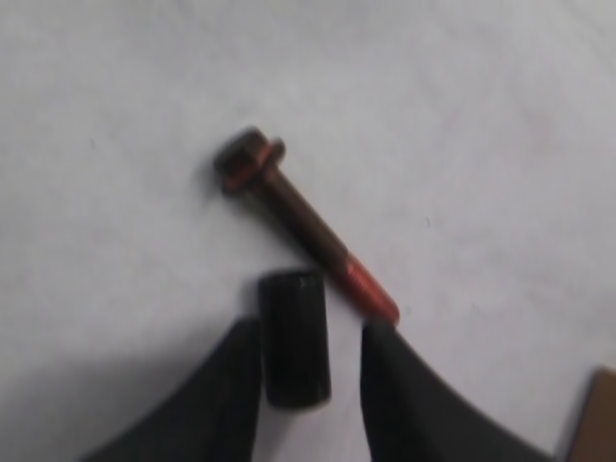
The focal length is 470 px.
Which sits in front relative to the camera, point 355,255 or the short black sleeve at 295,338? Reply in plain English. Closer: the short black sleeve at 295,338
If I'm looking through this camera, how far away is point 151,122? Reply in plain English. About 122 mm.
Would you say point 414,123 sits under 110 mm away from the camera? no
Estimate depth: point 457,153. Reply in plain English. The depth is 166 mm.
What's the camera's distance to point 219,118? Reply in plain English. Roughly 130 mm.
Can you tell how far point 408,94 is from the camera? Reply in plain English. The camera is 157 mm from point 408,94.
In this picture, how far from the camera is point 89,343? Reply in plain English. Around 117 mm.
